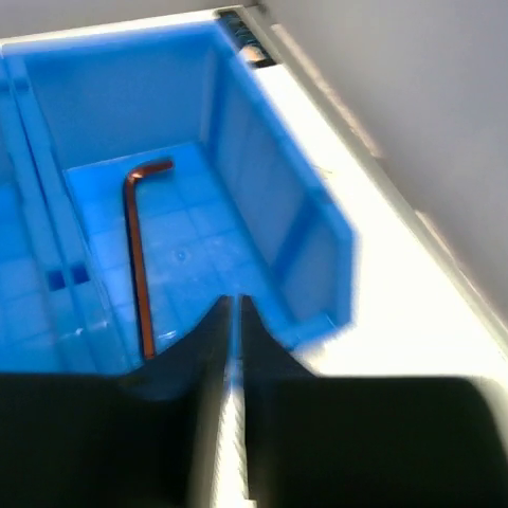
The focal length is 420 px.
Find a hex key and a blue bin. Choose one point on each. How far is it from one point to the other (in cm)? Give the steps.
Hex key: at (157, 166), depth: about 36.3 cm
Blue bin: at (243, 219), depth: about 35.2 cm
Offset across the image: about 9.0 cm
Depth offset = 36.3 - 35.2 = 1.1 cm
Straight-line distance = sqrt(offset across the image^2 + depth offset^2) = sqrt(9.0^2 + 1.1^2) = 9.1 cm
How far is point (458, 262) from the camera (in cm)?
39.8
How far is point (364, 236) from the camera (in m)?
0.38
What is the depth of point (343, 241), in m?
0.23
